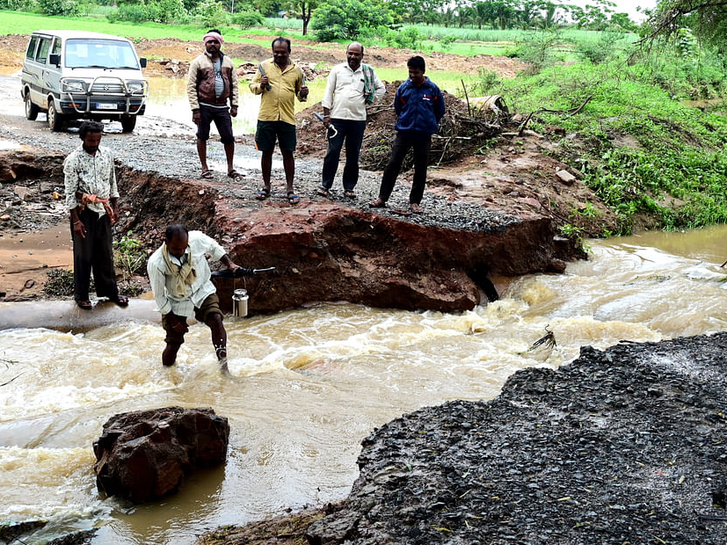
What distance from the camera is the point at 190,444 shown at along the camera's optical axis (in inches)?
203

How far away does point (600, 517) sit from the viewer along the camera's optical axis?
12.5 feet

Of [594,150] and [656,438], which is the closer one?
[656,438]

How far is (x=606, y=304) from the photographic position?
9652 millimetres

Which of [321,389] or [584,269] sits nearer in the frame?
[321,389]

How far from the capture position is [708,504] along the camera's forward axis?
395 centimetres

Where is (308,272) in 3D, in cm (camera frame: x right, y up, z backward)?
(-64, 1, -878)

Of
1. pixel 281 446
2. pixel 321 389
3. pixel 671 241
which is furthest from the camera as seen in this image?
pixel 671 241

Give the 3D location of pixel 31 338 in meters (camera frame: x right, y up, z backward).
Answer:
(-3.31, -0.66, -7.44)

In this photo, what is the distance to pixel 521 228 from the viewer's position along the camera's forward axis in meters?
10.2

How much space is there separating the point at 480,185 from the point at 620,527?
905 centimetres

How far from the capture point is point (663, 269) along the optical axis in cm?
1128

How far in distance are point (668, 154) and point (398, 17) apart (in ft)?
164

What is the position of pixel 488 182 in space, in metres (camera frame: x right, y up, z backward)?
(2.04, 1.48, -12.59)

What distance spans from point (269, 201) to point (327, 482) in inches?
192

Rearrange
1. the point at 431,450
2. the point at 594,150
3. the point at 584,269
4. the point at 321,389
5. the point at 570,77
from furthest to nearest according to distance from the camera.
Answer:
1. the point at 570,77
2. the point at 594,150
3. the point at 584,269
4. the point at 321,389
5. the point at 431,450

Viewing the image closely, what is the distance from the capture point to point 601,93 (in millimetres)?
19769

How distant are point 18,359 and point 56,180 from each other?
18.9 ft

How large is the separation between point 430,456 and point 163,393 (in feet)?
9.92

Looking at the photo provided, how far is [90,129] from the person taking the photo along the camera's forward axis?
23.2 feet

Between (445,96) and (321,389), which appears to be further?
(445,96)

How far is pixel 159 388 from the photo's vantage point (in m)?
6.74

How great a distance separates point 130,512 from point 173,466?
0.38 m
